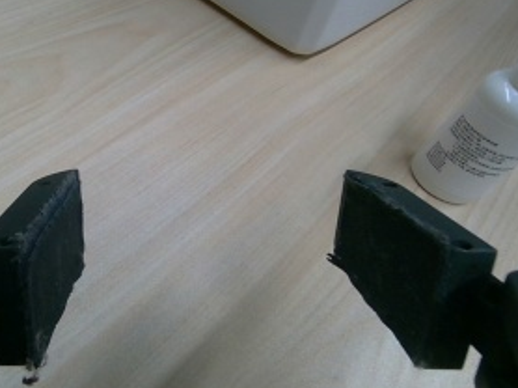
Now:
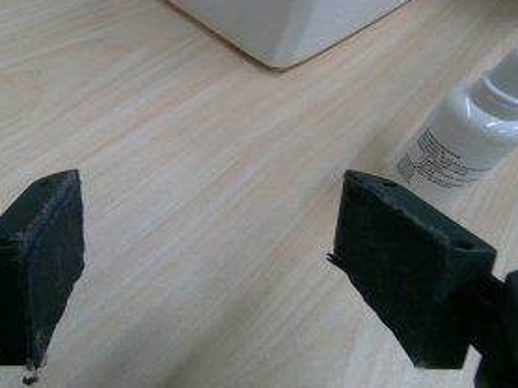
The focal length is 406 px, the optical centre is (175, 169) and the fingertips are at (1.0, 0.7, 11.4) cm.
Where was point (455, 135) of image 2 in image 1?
[492, 122]
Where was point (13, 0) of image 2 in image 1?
out of view
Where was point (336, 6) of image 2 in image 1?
out of view
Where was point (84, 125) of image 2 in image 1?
[107, 110]
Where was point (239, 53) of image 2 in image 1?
[261, 38]
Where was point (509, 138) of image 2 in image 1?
out of view
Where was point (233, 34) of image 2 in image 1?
[255, 20]
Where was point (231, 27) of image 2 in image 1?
[253, 12]
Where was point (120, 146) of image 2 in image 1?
[143, 131]
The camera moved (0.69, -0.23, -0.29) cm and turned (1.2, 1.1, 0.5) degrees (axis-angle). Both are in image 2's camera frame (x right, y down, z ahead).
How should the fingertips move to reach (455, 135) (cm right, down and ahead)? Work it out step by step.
Same point in image 1: (492, 122)
Lens distortion: small
Without the rotation = (492, 122) rotated by (-1.2, -1.1, -0.5) degrees = (479, 129)
Parallax in x = 479 - 455 = 24 px
Pixels from centre = 479 - 175 = 304 px
Depth = (focal length × move right - pixels from centre × move ahead) / parallax = (406 × 0.69 - 304 × (-0.29)) / 24 = (280.14 - (-88.16)) / 24 = 368.3 / 24 = 15.3 cm
Right of the camera = (x - centre x) × depth / focal length = (455 - 175) × 15.3 / 406 = 10.6 cm
Down from the camera = (y - centre y) × depth / focal length = (135 - 169) × 15.3 / 406 = -1.3 cm
Offset = (right, down, depth) - fingertips = (10.6, -1.3, 15.3) - (1.0, 0.7, 11.4) = (9.6, -2.0, 3.9) cm
Between the fingers? no
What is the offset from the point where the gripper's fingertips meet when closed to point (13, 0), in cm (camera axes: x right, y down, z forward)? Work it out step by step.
Same point in image 1: out of view, so can't triangulate
Estimated depth ≈ 24.8 cm
Right of the camera = (x - centre x) × depth / focal length = (13 - 175) × 24.8 / 406 = -9.9 cm
Down from the camera = (y - centre y) × depth / focal length = (0 - 169) × 24.8 / 406 = -10.3 cm
Offset = (right, down, depth) - fingertips = (-9.9, -10.3, 24.8) - (1.0, 0.7, 11.4) = (-10.9, -11.0, 13.4) cm
Between the fingers? no
